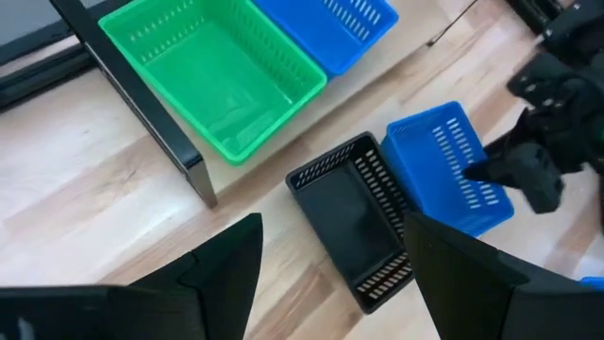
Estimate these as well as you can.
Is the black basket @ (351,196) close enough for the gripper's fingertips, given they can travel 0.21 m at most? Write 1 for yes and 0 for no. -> 0
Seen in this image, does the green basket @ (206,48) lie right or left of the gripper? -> left
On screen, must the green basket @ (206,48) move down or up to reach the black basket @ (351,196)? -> down
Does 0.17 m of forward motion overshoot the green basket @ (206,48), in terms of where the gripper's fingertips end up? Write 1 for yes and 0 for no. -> 0
